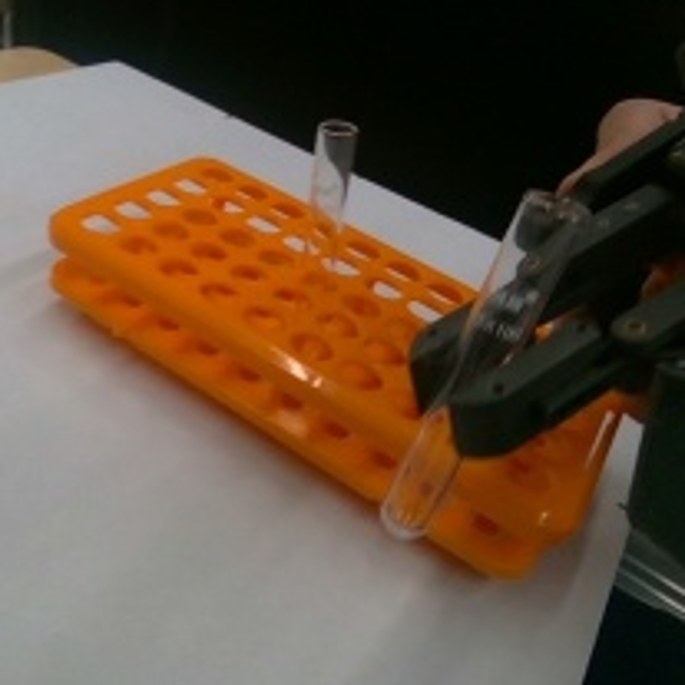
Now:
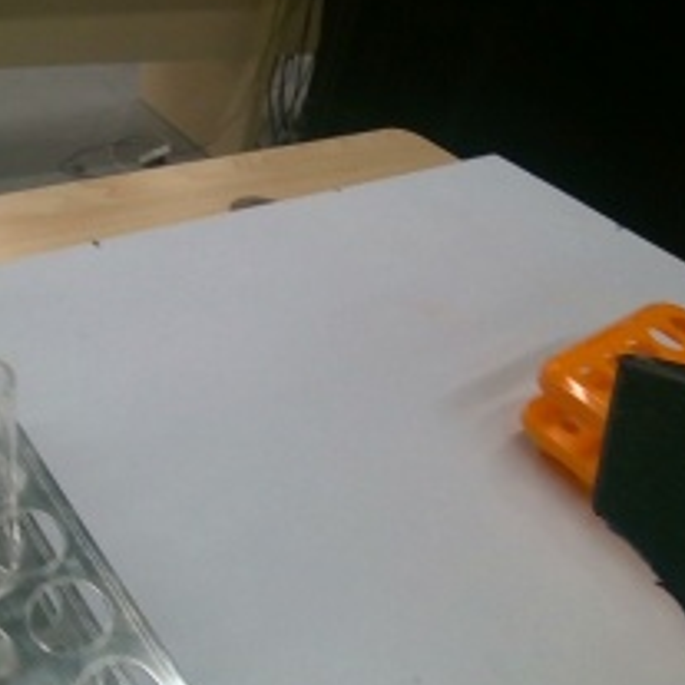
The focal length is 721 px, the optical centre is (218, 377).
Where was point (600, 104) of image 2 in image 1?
[278, 30]
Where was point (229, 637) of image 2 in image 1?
out of view
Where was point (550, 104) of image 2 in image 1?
[238, 35]
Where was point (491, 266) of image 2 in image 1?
[80, 157]
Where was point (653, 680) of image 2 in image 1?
[142, 492]
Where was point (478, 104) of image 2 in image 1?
[177, 42]
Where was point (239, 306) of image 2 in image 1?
out of view
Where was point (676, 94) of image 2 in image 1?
[336, 14]
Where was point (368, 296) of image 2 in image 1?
out of view
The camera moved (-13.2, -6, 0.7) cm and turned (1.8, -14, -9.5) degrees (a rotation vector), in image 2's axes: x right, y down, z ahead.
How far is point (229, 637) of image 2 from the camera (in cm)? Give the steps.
Match in image 1: out of view, so can't triangulate
Estimated depth ≈ 24.8 cm
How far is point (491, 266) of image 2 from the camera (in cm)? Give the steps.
Match in image 1: (80, 157)
Lens distortion: small
Without the rotation = (80, 157) rotated by (-1.8, 14, 9.5) degrees = (293, 179)
Disparity in x = 293 - 491 = -198 px
Pixels from centre = 293 - 218 = 75 px
Depth = (focal length × move right - pixels from centre × move ahead) / disparity = (721 × (-13.2) - 75 × 0.7) / (-198) = (-9517.2 - 52.5) / (-198) = -9569.7 / (-198) = 48.3 cm
